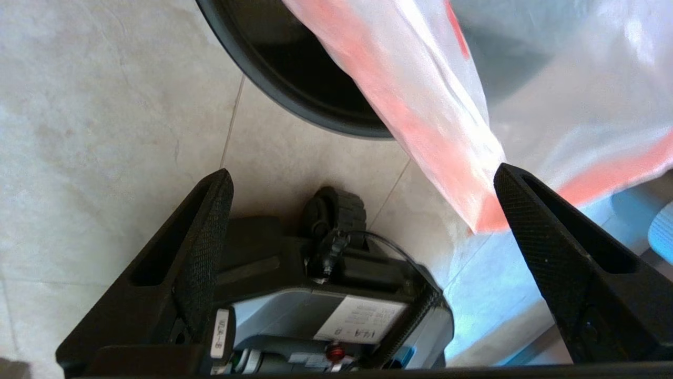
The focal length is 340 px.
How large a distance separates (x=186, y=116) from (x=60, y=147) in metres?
0.165

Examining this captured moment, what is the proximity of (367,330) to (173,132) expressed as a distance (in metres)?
0.369

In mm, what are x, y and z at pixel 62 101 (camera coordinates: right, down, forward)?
(-334, -112, 415)

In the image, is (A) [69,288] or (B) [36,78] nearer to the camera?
(B) [36,78]

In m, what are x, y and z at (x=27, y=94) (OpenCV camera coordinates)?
(-0.364, -0.117, 0.402)

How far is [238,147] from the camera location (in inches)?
19.84

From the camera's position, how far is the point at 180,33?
1.339ft

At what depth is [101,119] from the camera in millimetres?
437

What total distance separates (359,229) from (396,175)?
0.176m

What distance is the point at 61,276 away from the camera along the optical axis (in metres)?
0.543

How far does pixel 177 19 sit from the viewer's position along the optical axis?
1.319 ft

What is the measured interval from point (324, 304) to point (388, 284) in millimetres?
94

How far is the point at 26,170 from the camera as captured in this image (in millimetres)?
451

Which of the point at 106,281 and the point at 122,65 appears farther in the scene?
the point at 106,281

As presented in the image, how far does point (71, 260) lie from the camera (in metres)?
0.534

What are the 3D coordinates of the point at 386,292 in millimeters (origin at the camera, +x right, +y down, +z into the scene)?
(63, 124, 435)

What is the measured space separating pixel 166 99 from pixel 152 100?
18 millimetres

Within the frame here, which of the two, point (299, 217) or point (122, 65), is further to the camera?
point (299, 217)

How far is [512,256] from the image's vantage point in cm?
89.2

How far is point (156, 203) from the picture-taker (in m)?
0.524

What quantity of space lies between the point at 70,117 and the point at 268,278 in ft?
1.062
